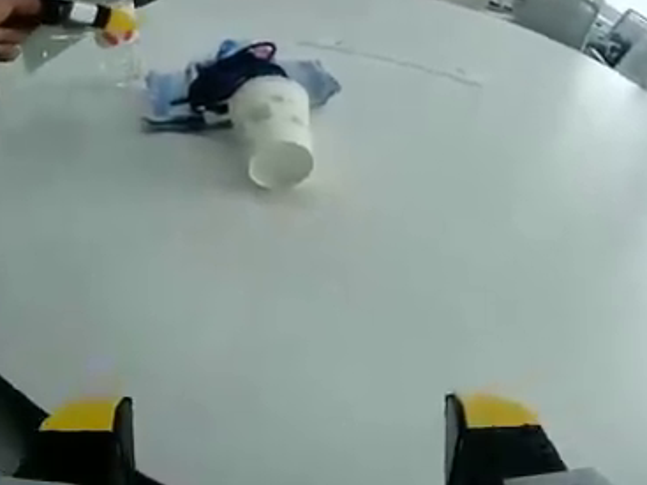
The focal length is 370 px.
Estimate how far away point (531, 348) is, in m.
0.214
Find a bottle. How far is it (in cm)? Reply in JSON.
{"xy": [122, 67], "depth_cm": 45.0}
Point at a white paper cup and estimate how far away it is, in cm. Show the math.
Location: (270, 111)
Opposite edges: (242, 135), (309, 130)
Size in pixels = √((309 − 242)² + (135 − 130)²) = 67 px
Physical size ≈ 5.2 cm
Distance = focal length × physical size ÷ size in pixels = 370 × 5.2 ÷ 67 = 28.7 cm
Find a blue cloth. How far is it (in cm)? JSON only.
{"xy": [168, 89], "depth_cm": 38.8}
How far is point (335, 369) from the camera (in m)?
0.211
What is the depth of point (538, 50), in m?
0.651
